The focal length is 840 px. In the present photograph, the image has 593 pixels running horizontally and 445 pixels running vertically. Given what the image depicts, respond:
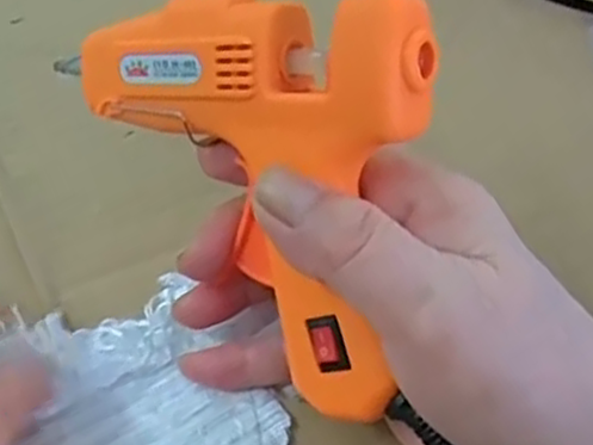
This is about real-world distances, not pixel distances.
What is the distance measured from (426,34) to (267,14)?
43mm

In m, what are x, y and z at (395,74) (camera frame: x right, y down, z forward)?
(0.023, -0.035, 0.201)

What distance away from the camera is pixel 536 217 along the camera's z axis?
34.1 cm

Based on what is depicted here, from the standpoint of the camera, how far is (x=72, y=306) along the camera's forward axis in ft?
0.900

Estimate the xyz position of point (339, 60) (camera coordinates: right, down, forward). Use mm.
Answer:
(10, -40, 207)

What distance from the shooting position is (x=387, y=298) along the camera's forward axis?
0.656 ft

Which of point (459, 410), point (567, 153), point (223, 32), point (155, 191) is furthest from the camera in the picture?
point (567, 153)

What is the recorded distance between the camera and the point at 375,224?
0.204 metres

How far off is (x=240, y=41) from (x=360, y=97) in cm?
3.8

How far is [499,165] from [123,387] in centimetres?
17.8

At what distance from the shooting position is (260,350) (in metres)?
0.256

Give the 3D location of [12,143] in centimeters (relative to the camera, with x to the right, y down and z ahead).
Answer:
(-10.6, -2.9, 30.7)

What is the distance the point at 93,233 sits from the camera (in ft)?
0.940

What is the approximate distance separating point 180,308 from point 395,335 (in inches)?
3.07

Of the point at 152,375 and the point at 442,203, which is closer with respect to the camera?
the point at 442,203

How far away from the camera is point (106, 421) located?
0.255 m

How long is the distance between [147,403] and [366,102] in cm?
12.0

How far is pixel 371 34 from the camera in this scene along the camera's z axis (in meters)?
0.200

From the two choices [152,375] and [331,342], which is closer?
[331,342]

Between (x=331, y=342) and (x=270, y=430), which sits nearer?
(x=331, y=342)

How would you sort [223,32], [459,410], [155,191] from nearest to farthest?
1. [459,410]
2. [223,32]
3. [155,191]

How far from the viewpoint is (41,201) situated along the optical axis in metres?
0.296

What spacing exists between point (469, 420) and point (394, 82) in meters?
0.083
